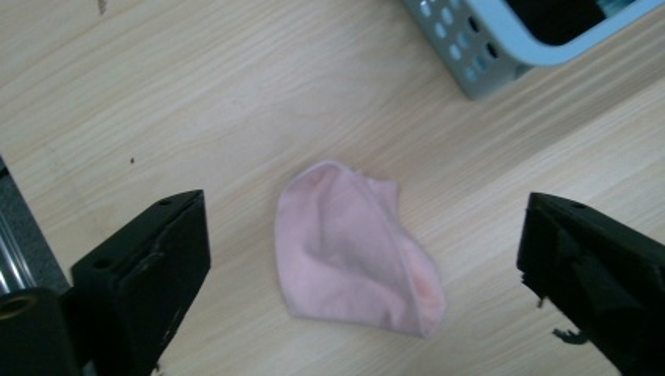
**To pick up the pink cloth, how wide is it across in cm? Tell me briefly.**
Something like 9.6 cm.

